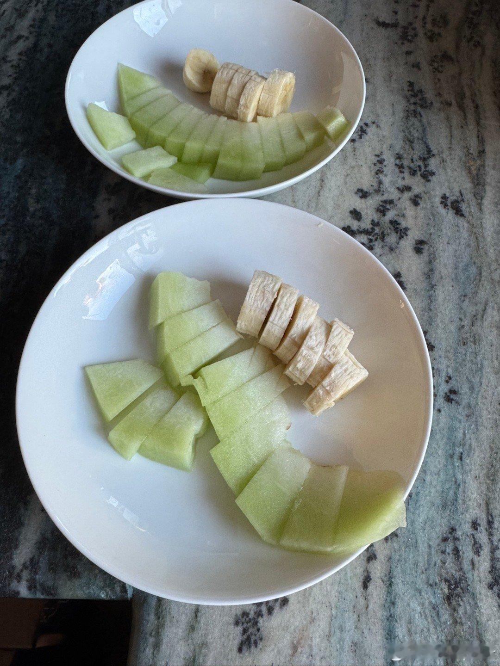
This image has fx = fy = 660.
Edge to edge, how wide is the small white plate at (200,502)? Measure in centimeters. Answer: Probably around 19.9 cm.
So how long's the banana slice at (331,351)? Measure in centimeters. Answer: That's around 3.4 cm.
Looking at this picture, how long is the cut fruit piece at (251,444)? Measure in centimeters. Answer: Approximately 4.5 cm.
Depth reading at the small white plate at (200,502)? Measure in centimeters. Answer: It's about 30.3 cm away.
